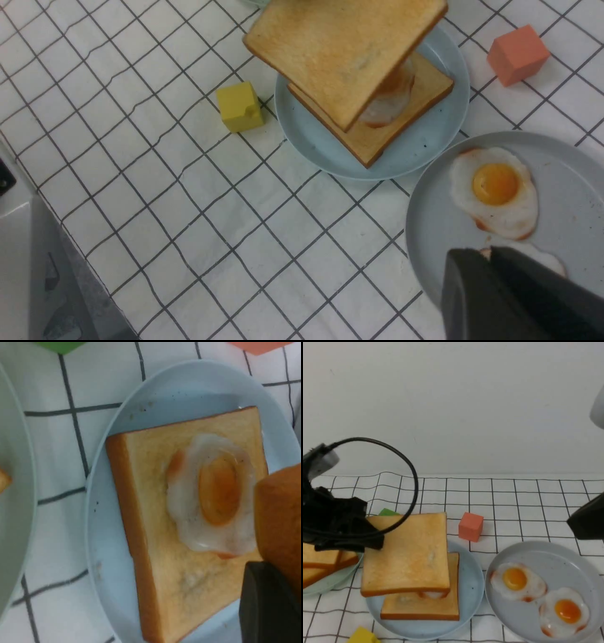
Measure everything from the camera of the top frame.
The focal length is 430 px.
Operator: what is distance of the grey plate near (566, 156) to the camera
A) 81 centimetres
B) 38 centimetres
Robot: B
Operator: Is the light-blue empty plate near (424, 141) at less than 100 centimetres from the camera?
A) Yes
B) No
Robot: A
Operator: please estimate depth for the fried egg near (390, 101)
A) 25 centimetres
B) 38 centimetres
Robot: B
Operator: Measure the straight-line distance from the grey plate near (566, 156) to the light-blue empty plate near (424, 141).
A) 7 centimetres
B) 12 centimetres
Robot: B
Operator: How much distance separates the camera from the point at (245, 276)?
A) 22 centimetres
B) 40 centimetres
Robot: B
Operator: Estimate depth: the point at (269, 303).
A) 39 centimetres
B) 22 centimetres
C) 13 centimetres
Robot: A
